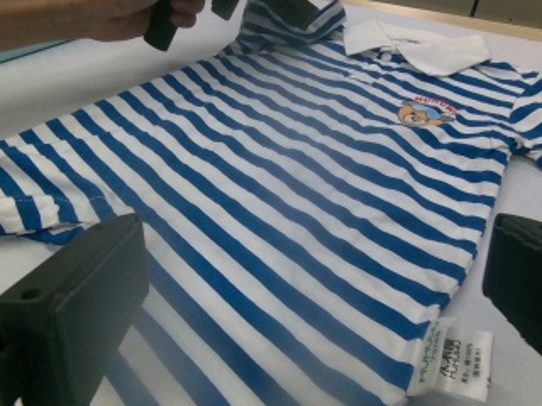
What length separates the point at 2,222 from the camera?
0.647ft

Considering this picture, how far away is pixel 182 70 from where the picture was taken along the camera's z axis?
0.325m

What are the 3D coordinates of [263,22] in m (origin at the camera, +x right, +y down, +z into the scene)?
(-0.007, -0.174, 0.354)

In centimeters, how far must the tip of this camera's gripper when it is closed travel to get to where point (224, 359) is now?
7.0

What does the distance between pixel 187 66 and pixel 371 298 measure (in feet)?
0.865

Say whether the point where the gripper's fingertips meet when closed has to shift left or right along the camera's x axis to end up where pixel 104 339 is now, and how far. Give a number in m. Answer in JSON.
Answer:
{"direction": "left", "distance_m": 0.043}

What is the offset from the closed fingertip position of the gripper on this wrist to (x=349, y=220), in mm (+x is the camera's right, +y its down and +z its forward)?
(30, 3, 82)

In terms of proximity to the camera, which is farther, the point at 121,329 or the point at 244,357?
the point at 244,357

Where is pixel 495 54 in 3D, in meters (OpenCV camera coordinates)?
(0.207, -0.137, 0.331)

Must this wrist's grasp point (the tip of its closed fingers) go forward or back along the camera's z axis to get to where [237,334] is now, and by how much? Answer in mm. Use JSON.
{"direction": "forward", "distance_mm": 39}

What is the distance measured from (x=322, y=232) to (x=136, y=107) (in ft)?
0.631

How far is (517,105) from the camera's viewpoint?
10.15 inches

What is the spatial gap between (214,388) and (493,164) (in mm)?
187

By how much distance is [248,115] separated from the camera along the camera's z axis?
27.6cm

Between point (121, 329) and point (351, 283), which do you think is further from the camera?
point (351, 283)

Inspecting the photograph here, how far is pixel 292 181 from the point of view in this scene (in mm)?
219

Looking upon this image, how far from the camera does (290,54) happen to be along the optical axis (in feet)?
1.146

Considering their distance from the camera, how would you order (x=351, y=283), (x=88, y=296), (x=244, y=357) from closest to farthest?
(x=88, y=296) < (x=244, y=357) < (x=351, y=283)

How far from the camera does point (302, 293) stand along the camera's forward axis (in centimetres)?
16.3

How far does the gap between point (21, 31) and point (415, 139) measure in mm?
297

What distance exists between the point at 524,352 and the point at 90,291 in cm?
15.5

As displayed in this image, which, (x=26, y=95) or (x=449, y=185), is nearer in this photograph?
(x=449, y=185)

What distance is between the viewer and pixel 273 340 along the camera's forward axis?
0.485ft

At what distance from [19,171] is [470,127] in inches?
11.64

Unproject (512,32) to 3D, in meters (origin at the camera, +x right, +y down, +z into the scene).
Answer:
(0.282, -0.199, 0.418)

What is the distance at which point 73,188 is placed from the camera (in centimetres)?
22.0

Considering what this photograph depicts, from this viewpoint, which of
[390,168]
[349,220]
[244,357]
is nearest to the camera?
[244,357]
